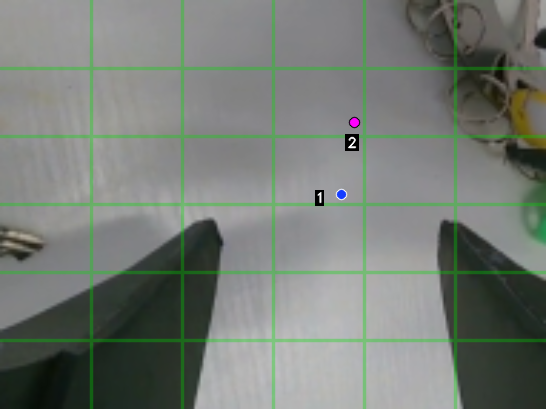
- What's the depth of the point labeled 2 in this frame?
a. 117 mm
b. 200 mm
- b. 200 mm
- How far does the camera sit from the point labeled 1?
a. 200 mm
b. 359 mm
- a. 200 mm
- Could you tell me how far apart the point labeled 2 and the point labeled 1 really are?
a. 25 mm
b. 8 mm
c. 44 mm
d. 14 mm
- a. 25 mm
